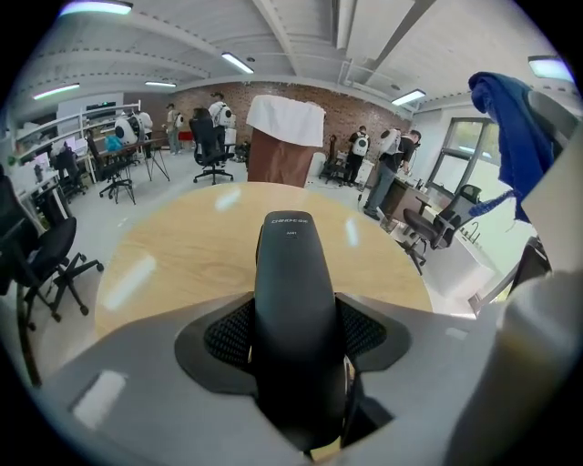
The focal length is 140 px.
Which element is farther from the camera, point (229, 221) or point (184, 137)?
point (184, 137)

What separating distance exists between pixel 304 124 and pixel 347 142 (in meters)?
3.50

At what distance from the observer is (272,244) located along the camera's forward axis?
112 mm

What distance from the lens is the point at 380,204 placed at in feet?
7.17

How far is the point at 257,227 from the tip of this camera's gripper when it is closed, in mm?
184

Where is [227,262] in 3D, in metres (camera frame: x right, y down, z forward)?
(-0.100, 0.050, 0.191)

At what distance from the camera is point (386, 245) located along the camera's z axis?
30.2 cm

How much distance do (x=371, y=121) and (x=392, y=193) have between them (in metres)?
2.55

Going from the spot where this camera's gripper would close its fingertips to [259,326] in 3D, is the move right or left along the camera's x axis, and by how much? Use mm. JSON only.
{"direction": "left", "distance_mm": 31}

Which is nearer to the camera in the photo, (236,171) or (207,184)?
(207,184)

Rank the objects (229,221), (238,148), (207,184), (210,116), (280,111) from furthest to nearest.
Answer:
(238,148), (207,184), (210,116), (280,111), (229,221)

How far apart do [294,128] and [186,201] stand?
2.122ft

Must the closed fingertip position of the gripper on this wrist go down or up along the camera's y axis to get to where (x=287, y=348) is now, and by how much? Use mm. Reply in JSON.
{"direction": "down", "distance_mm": 20}

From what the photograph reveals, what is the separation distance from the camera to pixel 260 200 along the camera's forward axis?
1.150 feet

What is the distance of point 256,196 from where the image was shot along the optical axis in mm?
364

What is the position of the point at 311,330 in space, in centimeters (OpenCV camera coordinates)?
(1.1, 6.5, 7.6)

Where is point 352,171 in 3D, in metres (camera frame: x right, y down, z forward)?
(1.469, -1.475, 3.206)

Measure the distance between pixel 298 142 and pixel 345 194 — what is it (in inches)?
95.57

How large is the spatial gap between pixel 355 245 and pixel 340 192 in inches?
111.67

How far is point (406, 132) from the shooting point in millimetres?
2771

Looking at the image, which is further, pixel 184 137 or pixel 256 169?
pixel 184 137

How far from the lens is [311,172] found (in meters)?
3.40

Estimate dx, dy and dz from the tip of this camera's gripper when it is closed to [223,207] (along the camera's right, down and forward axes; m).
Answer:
(-0.169, -0.103, 0.182)

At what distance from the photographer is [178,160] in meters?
2.70

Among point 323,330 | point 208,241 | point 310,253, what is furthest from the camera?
point 208,241

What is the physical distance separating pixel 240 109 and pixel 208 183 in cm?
298.3

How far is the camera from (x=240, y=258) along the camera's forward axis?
0.667 ft
